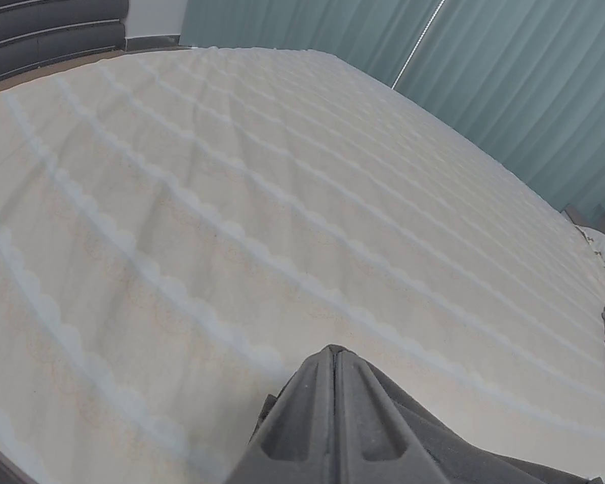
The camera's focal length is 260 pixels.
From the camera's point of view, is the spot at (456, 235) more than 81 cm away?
Nope
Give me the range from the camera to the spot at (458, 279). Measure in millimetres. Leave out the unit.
308
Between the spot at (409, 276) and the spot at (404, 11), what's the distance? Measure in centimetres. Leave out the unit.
146.1
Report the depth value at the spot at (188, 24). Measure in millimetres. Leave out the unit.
1522
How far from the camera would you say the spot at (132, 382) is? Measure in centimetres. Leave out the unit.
14.0
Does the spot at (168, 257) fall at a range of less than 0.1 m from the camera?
Nope
